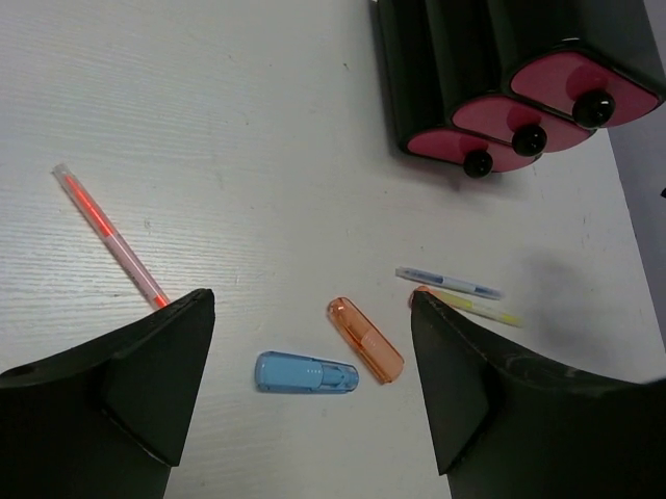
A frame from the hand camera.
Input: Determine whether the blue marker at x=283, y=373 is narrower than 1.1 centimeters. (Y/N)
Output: N
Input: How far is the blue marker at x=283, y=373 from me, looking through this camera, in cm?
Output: 29.1
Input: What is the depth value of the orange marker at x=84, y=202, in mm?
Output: 257
